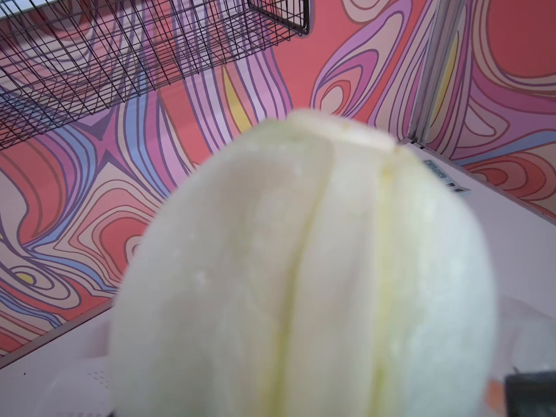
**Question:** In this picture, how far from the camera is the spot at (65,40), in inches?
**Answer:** 11.1 in.

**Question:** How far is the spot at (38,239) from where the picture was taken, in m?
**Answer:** 0.400 m.

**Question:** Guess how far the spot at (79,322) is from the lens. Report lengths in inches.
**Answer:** 20.0 in.

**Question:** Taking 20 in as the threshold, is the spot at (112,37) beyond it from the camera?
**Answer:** Nope.

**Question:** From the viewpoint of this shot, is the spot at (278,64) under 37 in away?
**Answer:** Yep.

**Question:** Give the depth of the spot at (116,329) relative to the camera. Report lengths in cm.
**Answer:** 7.4 cm.

